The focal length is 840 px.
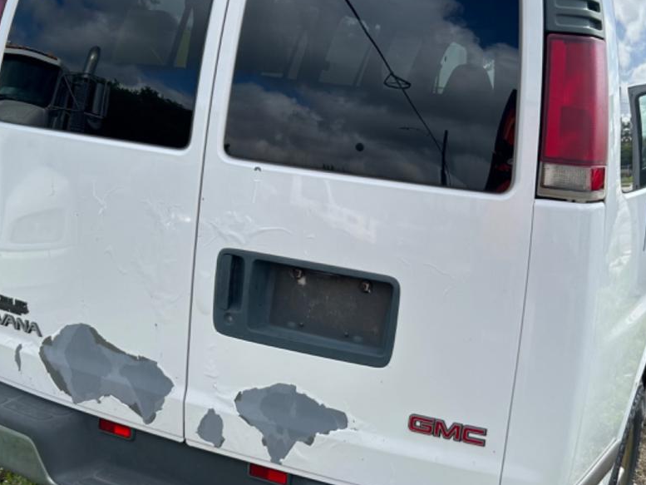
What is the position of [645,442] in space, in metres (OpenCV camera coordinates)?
(1.82, 1.13, 4.63)

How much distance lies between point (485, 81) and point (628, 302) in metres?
0.84

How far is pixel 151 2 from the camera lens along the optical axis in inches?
99.9

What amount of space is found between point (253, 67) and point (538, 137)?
801 mm

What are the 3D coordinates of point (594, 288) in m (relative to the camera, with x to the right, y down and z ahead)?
(0.67, 0.11, 2.05)

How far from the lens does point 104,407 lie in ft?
8.31

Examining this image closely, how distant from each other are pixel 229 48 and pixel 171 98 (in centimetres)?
23

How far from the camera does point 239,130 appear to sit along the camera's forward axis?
91.6 inches

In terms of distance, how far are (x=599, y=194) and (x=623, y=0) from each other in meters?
0.75

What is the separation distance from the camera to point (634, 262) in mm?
2494

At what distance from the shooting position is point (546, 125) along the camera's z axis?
2063 mm

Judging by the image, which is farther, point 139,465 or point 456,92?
point 139,465

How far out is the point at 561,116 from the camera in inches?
81.4

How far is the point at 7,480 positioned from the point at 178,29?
6.72 feet

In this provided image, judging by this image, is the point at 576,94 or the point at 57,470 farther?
the point at 57,470

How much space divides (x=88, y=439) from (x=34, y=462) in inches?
6.7

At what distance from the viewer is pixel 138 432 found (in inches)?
99.2

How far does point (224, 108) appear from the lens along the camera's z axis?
92.1 inches

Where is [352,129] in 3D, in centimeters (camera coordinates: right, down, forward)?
(8, -29, 222)

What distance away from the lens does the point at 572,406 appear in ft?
6.75
